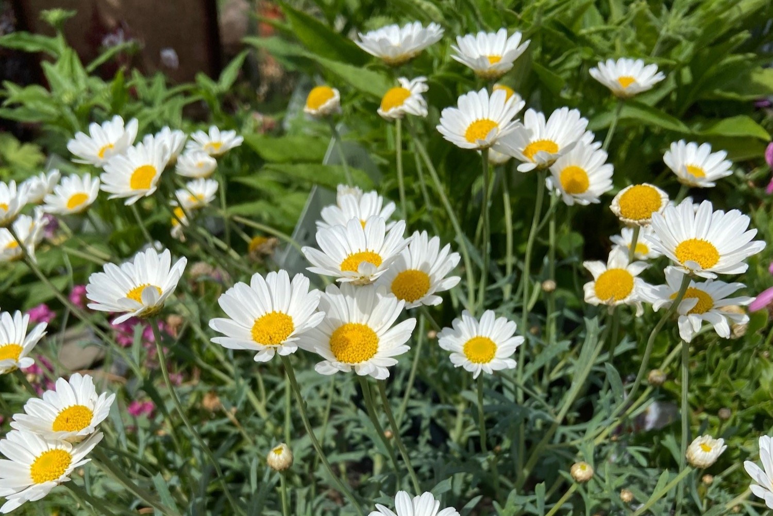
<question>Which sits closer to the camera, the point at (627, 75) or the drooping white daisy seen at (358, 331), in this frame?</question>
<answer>The drooping white daisy seen at (358, 331).</answer>
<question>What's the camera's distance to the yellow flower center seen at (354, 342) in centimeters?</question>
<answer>29.9 centimeters.</answer>
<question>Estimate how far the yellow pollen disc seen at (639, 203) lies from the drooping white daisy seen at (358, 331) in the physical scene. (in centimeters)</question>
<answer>12.3 centimeters.</answer>
